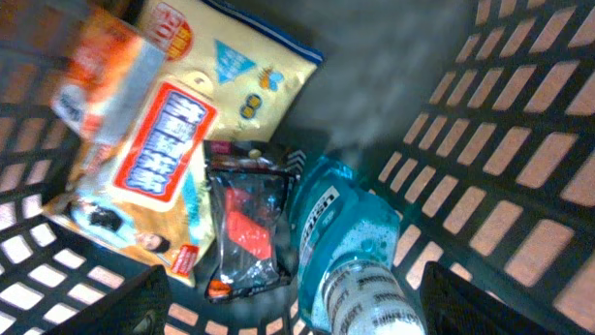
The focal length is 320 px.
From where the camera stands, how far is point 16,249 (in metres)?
0.229

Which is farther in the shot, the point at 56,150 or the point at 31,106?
the point at 56,150

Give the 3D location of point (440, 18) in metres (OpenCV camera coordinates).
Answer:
(0.116, -0.121, 0.254)

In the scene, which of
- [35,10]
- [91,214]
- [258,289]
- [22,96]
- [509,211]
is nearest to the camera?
[509,211]

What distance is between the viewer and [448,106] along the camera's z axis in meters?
0.227

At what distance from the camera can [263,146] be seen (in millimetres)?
246

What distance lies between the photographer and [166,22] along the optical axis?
219 mm

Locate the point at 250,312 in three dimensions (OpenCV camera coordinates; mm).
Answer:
(-44, 136, 293)

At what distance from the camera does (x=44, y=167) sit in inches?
9.48

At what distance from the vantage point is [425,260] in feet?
0.568

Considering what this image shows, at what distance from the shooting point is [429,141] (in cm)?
22.5

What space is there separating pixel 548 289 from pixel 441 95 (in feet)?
0.539

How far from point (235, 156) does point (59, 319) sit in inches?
6.48

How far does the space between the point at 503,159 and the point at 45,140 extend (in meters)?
0.298

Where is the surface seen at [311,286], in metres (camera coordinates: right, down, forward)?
(0.007, 0.056, 0.148)

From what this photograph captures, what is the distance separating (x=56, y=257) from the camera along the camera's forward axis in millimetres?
249

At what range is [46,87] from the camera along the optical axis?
20.4cm

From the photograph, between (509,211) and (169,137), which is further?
(169,137)

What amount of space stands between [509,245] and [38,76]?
0.275m

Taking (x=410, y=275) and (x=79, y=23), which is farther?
(x=79, y=23)

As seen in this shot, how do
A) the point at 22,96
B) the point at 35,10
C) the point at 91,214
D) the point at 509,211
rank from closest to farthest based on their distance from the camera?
the point at 509,211, the point at 35,10, the point at 22,96, the point at 91,214

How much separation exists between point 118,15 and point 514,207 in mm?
270

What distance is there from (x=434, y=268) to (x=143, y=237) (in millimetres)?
225
